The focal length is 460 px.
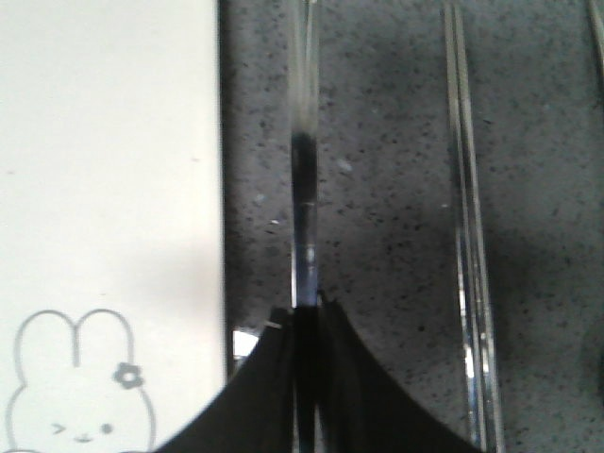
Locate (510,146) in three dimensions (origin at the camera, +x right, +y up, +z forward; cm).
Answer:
(8.7, 2.8, 19.4)

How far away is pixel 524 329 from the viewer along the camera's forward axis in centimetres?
19.3

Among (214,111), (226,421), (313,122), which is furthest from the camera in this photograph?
(214,111)

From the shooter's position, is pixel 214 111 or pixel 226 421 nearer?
pixel 226 421

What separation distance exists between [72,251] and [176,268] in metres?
0.043

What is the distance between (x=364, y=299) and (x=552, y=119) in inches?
4.24

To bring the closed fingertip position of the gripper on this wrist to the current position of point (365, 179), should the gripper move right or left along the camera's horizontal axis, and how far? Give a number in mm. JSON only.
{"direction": "right", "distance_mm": 25}

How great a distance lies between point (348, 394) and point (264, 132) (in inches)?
5.30

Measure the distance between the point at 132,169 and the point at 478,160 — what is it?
0.468 ft

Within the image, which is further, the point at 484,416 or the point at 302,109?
the point at 484,416

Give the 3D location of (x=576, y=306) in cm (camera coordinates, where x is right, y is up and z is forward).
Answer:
(11.4, -3.7, 19.3)

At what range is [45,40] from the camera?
0.190 meters

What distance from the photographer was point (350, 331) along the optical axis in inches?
3.91

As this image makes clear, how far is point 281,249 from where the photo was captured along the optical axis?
0.192m

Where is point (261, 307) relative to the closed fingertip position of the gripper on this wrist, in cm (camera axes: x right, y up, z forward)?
(-1.8, -0.6, 7.6)

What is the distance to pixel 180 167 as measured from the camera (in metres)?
0.190

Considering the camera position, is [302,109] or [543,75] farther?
[543,75]

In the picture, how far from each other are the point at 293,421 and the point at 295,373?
0.080 feet

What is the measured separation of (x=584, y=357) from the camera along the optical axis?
193mm

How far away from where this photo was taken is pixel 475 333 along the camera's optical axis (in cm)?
19.3

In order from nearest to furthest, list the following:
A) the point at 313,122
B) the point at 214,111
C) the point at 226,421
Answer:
1. the point at 226,421
2. the point at 313,122
3. the point at 214,111

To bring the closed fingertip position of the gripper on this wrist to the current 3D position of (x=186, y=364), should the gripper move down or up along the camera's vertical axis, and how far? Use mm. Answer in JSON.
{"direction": "down", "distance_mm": 29}

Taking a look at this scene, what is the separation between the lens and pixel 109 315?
0.623 feet

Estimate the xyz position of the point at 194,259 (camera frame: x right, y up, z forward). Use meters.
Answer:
(-0.043, -0.018, 0.190)

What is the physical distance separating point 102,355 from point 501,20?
213 millimetres

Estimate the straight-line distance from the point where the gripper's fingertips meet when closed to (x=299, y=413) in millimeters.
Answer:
27

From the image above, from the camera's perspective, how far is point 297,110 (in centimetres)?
13.3
